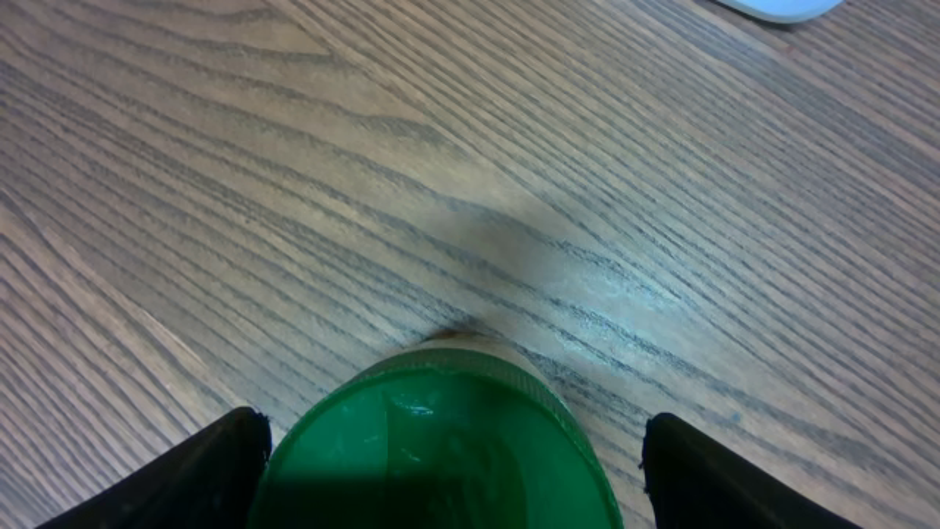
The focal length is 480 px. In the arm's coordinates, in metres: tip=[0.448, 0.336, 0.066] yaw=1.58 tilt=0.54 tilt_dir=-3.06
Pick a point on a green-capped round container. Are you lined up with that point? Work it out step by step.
Green-capped round container: pixel (442, 445)
Where the gripper would land: (464, 437)
Error right in the picture: about -0.003 m
Error up in the picture: about 0.003 m
Picture right, in the arm's axes = (cos(yaw), sin(yaw)) = (cos(1.58), sin(1.58)) = (-0.009, 1.000)
Picture up, in the arm's axes = (-sin(yaw), cos(yaw)) = (-1.000, -0.009)
Move = error right * picture right + error up * picture up = -0.003 * (-0.009, 1.000) + 0.003 * (-1.000, -0.009) = (-0.003, -0.003) m
Target = tip + move = (0.448, 0.336) + (-0.003, -0.003) = (0.445, 0.333) m
Distance to move = sqrt((-0.003)^2 + (-0.003)^2) = 0.004 m
Lined up (within 0.02 m)? 0.004 < 0.02, so yes
